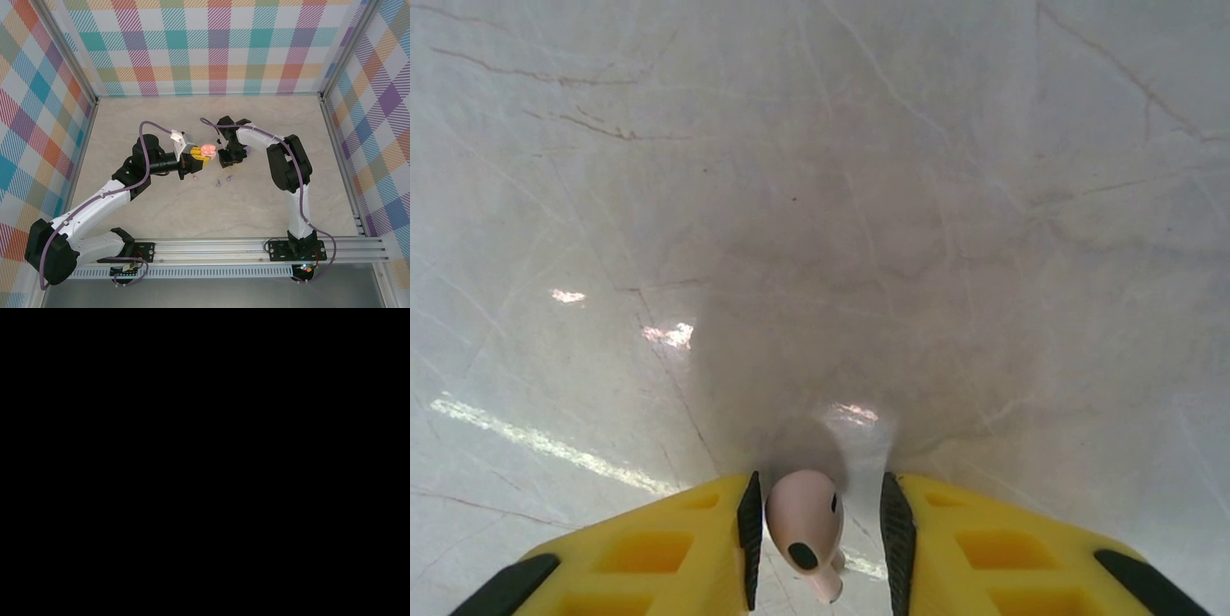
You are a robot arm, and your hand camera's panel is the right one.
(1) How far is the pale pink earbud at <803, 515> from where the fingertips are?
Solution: About 0.3 inches straight-line.
